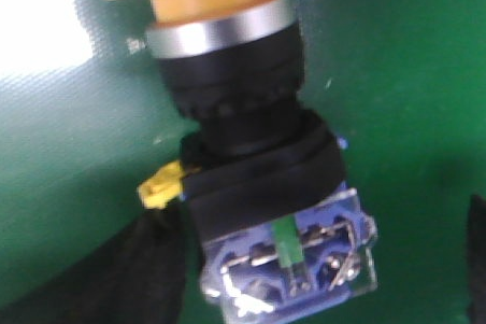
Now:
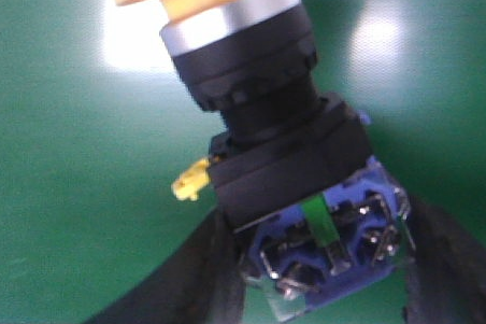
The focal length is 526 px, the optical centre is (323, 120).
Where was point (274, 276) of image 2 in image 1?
moved
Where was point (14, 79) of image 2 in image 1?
out of view
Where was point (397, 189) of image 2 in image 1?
moved
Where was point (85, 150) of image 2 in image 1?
out of view
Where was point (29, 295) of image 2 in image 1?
out of view
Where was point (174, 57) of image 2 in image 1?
on the gripper
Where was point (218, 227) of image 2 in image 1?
on the gripper
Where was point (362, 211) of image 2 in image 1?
moved
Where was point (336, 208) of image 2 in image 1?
moved
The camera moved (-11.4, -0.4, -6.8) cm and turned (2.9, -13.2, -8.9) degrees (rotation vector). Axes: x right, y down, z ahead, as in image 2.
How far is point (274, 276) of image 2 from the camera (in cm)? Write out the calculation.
Same point in image 1: it moved, so can't triangulate
Estimated depth ~ 11.9 cm
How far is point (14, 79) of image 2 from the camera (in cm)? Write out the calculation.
Same point in image 1: out of view, so can't triangulate
Estimated depth ~ 20.2 cm
